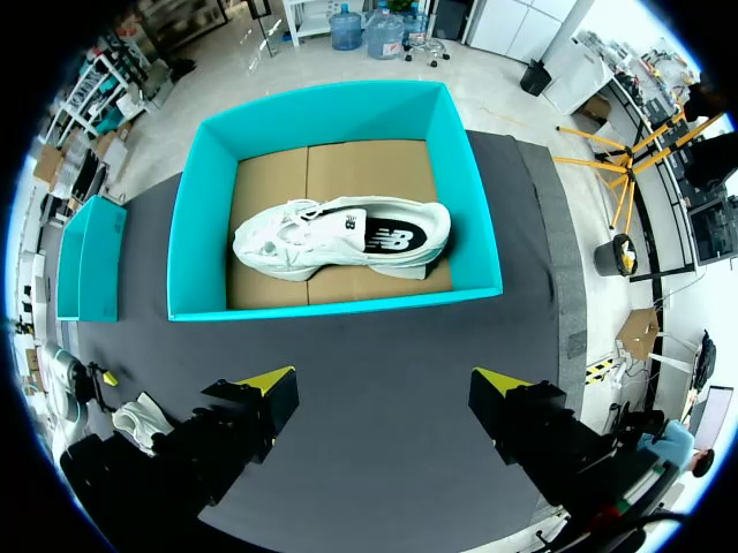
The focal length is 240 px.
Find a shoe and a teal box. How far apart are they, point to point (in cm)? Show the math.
Shoe: pixel (390, 235), depth ≈ 30.4 cm
Teal box: pixel (373, 110), depth ≈ 29.6 cm
Gap across the image ≈ 20.1 cm
Depth gap = 30.4 − 29.6 = 0.8 cm
Straight-line distance = √(gap across the image² + depth gap²) = √(20.1² + 0.8²) = 20.1 cm
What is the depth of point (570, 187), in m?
1.244
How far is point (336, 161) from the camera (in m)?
0.365
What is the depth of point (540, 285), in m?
0.365
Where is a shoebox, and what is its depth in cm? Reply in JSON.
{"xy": [383, 137], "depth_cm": 36.8}
